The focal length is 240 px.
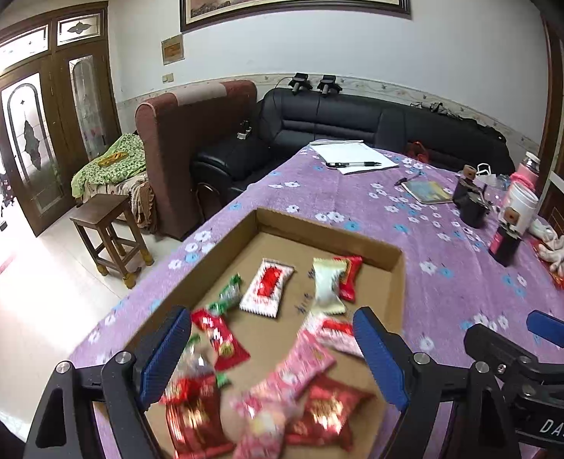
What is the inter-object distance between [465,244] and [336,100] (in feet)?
4.336

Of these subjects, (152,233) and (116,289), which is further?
(152,233)

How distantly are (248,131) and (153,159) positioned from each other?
2.207 feet

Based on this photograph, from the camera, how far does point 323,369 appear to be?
17.0 centimetres

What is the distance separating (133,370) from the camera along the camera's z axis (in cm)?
5.8

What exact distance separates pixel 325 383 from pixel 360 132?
145.1 cm

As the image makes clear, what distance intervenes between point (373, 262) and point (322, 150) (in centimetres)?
40.9

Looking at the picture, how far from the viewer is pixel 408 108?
1223mm

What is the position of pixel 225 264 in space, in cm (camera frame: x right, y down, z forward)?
(-6.8, 4.3, 27.9)

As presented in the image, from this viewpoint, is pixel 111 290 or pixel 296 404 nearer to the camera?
pixel 296 404

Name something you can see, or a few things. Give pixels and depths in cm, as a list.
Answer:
- cardboard tray (398, 286): 22.8 cm
- sofa (352, 120): 131.0 cm
- snack packets (329, 409): 13.3 cm
- stool (102, 216): 91.6 cm

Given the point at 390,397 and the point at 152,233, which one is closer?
the point at 390,397

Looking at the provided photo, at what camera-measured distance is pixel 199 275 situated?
240 mm

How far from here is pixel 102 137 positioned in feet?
7.302

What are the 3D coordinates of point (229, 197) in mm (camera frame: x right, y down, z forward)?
(-289, -177, 1286)

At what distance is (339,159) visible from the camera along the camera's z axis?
1.847ft

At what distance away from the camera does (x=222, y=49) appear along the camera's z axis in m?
1.546

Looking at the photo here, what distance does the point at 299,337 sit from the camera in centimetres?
19.2
